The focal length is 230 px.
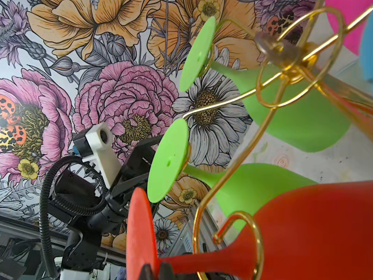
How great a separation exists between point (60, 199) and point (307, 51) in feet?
1.157

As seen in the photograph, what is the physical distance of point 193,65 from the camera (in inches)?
9.72

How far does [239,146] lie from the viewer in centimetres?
73.7

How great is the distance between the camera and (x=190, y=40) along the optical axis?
0.665 metres

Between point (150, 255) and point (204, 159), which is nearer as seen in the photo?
point (150, 255)

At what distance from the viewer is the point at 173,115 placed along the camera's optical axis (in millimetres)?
718

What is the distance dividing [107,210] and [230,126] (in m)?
0.521

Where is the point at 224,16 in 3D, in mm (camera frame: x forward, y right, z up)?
(672, 98, 319)

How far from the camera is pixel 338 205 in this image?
0.142 meters

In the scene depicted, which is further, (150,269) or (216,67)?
(216,67)

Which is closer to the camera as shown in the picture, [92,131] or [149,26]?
[92,131]

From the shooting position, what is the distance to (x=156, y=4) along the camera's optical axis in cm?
61.5

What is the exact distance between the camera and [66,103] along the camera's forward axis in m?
0.623

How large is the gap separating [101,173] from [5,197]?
0.545m

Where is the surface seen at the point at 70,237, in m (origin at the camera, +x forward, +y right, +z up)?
(0.379, -0.203, -0.157)

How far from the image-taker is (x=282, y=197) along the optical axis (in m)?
0.150

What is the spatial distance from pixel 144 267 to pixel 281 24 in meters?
0.784

